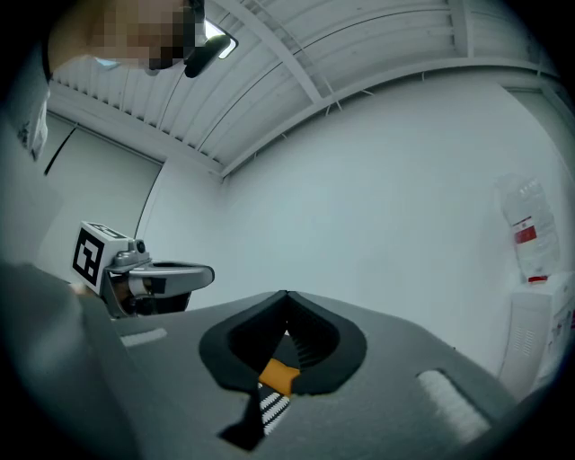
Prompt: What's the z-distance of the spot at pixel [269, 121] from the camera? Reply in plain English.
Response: The spot at pixel [269, 121] appears at a camera distance of 4.6 feet.

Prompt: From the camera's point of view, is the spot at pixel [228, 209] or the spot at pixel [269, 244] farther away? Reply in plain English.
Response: Comparing the spot at pixel [269, 244] with the spot at pixel [228, 209], the object at greater depth is the spot at pixel [228, 209].

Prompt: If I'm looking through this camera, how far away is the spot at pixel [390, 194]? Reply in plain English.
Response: From the viewpoint of this photo, the spot at pixel [390, 194] is 2.2 feet away.

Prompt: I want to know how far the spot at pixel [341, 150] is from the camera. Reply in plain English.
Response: Seen from the camera, the spot at pixel [341, 150] lies at a depth of 3.2 feet.

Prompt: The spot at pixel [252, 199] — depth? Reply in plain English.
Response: From the viewpoint of this photo, the spot at pixel [252, 199] is 5.0 feet away.

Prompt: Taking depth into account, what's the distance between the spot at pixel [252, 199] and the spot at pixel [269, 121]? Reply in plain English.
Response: Straight-line distance, the spot at pixel [252, 199] to the spot at pixel [269, 121]: 3.3 feet.

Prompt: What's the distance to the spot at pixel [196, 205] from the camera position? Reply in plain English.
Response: The spot at pixel [196, 205] has a depth from the camera of 5.6 feet.

